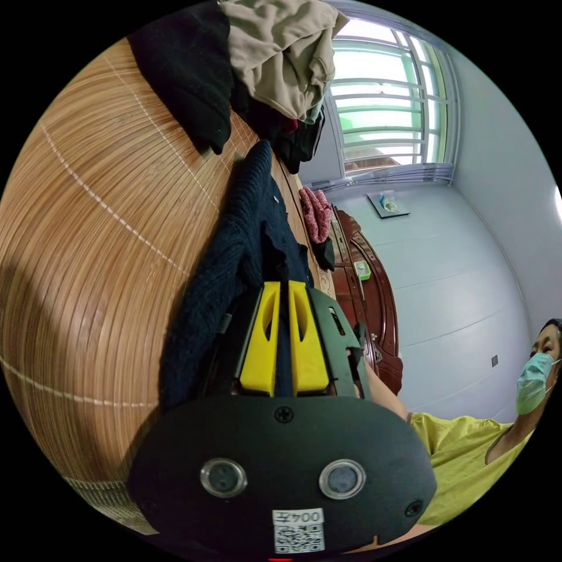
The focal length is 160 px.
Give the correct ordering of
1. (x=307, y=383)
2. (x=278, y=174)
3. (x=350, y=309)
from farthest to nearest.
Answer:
(x=350, y=309) > (x=278, y=174) > (x=307, y=383)

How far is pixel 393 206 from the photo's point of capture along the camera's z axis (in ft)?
5.467

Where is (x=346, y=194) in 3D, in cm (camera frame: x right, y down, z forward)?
(88.5, -128.8, 199.0)

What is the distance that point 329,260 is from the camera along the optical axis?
45.30 inches

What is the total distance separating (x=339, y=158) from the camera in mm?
1619

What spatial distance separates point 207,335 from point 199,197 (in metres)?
0.087

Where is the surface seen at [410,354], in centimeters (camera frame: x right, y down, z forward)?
(103.3, 54.6, 103.4)

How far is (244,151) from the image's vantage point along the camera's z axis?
0.195 meters

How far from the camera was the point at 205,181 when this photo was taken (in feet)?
0.327

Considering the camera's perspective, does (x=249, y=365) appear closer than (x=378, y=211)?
Yes

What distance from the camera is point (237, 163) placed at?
16.5 centimetres

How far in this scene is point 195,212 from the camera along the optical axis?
8.8cm

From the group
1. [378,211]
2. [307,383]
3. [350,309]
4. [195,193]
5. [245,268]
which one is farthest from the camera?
[378,211]

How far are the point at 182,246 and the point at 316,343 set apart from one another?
0.084 m

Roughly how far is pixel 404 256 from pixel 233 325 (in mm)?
1848

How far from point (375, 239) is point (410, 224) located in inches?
20.47

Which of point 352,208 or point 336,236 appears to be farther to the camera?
point 352,208

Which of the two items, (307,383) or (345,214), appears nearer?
(307,383)

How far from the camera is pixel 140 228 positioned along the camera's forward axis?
0.050 meters

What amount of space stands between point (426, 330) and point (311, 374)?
62.54 inches

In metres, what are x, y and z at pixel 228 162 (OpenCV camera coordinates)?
(-0.057, -0.131, 0.139)

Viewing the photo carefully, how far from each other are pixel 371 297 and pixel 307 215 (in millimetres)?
892

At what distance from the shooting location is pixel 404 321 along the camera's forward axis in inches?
45.74
